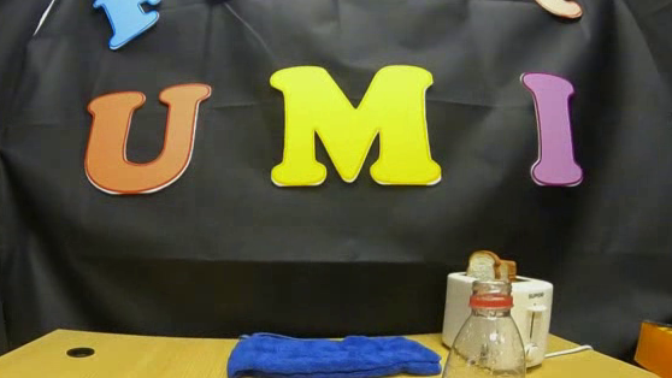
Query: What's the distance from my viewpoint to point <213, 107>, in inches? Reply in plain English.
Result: The distance between the lens and point <213, 107> is 31.6 in.
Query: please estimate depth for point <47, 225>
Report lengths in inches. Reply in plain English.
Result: Point <47, 225> sits 26.8 in from the camera.
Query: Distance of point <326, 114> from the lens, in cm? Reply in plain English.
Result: The distance from the camera to point <326, 114> is 78.7 cm.
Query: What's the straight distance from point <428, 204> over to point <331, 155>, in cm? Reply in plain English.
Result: A string stretched from point <428, 204> to point <331, 155> would measure 21.6 cm.
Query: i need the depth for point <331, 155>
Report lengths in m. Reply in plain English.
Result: Point <331, 155> is at a depth of 0.767 m.
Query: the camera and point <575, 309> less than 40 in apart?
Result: Yep
